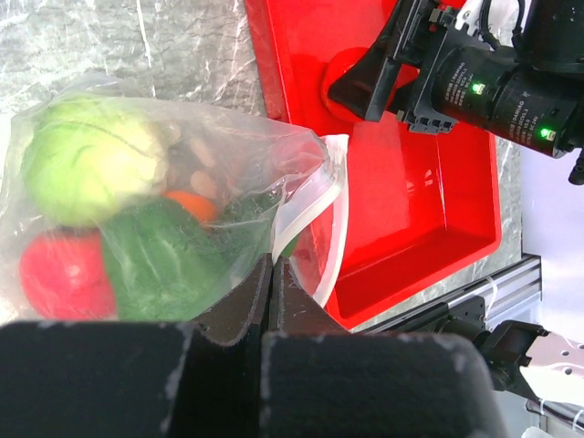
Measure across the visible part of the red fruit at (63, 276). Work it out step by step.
Real span ≈ 6.0 cm
Edges: (20, 281), (105, 273)
Span in the image = sqrt((105 - 20)^2 + (281 - 273)^2) = 85 px
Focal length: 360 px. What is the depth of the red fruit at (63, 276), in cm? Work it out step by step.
Distance = focal length * real span / span in the image = 360 * 6.0 / 85 = 25.4 cm
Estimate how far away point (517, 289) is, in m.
0.658
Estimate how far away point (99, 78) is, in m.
0.300
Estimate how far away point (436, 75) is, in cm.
28.9
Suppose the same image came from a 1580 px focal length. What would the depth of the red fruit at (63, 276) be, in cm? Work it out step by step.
Distance = focal length * real span / span in the image = 1580 * 6.0 / 85 = 111.5 cm
